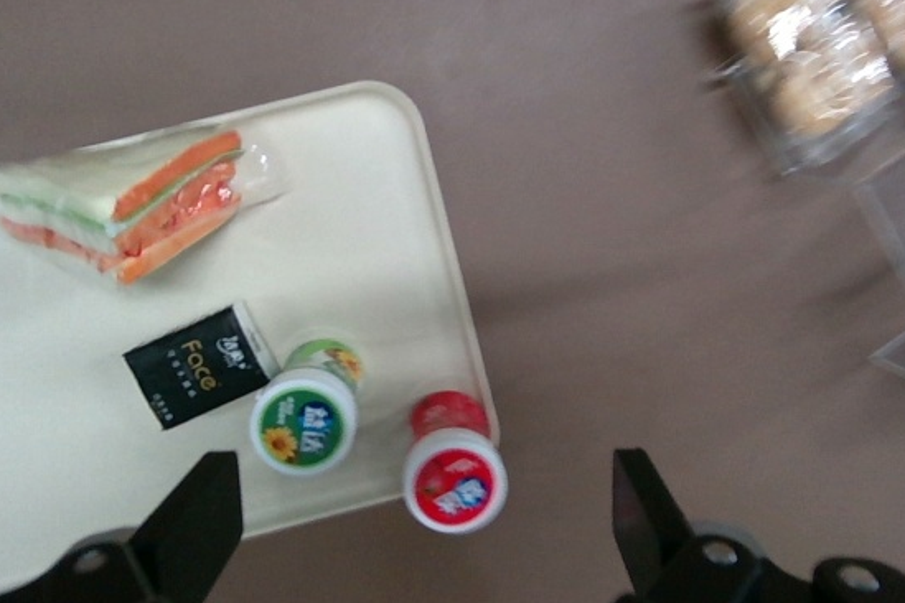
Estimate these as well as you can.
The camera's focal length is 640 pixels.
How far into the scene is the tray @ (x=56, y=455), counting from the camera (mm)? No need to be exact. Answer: 408
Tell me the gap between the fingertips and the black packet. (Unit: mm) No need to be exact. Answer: 269
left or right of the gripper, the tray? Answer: left
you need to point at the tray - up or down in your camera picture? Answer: down
